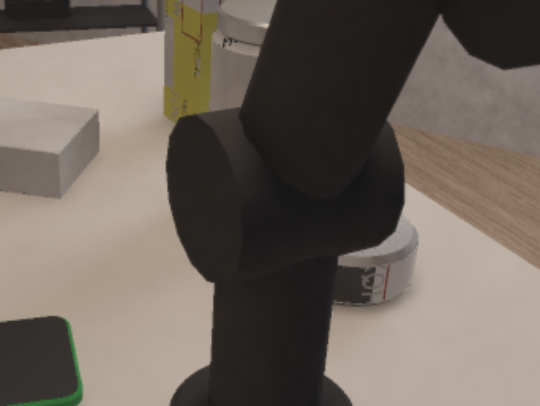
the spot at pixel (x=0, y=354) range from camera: 47.0 cm
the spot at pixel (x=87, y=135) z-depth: 67.9 cm
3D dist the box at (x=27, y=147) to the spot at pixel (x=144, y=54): 32.5 cm
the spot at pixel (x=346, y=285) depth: 53.6 cm
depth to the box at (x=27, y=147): 62.7 cm
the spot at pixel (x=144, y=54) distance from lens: 92.9 cm
